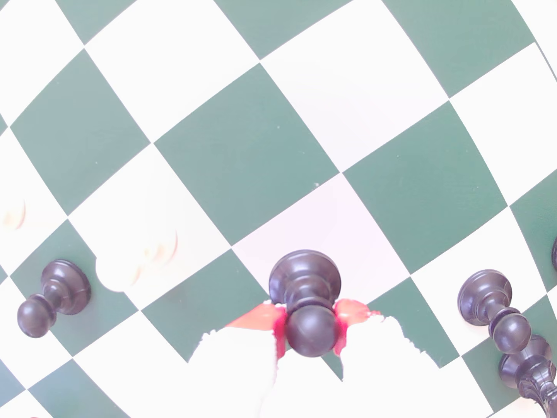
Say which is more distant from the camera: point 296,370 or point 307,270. point 296,370
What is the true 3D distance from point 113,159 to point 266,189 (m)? roughly 0.044 m
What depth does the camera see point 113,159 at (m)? roughly 0.127 m
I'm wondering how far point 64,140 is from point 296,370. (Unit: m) roughly 0.100 m
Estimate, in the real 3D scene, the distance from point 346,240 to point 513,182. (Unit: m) roughly 0.053 m
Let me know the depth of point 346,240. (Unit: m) roughly 0.130 m
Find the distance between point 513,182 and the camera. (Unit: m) roughly 0.124 m
